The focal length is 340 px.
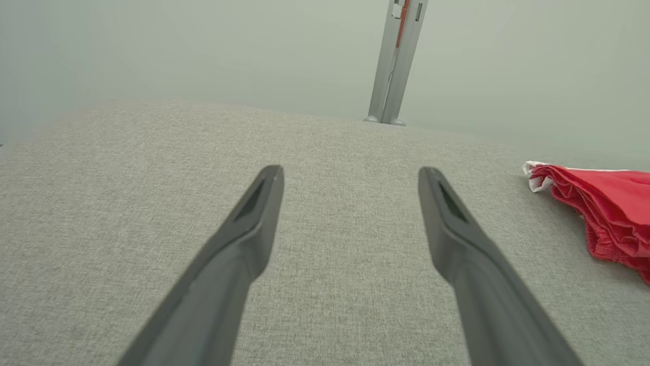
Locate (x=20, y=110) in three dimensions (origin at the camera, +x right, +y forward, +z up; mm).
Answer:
(-708, 785, 167)

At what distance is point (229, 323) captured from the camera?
0.070 meters

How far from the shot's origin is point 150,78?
744 millimetres

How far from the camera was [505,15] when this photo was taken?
2.171 ft

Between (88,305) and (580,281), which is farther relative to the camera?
(580,281)

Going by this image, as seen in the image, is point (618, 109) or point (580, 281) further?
point (618, 109)

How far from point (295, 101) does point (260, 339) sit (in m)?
0.641

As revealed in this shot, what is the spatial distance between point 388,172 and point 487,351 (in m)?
0.289

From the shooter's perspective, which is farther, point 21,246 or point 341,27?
point 341,27

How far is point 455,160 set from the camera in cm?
38.5

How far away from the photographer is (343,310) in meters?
0.218

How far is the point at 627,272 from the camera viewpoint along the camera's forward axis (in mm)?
264

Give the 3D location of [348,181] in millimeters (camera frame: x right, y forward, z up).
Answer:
(23, 325, 2)

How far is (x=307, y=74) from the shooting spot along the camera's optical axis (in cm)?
74.0

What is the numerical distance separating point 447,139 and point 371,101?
0.368 metres

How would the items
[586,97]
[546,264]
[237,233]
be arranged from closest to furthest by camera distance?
[237,233] → [546,264] → [586,97]

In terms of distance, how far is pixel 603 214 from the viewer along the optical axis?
0.864 feet

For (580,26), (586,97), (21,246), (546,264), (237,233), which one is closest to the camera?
(237,233)

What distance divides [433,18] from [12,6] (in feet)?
2.808

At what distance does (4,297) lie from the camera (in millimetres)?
203

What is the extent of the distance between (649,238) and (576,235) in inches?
2.50

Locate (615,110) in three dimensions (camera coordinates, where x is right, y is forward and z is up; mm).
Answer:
(729, 788, 181)

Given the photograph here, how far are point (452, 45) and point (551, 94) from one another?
0.286 metres
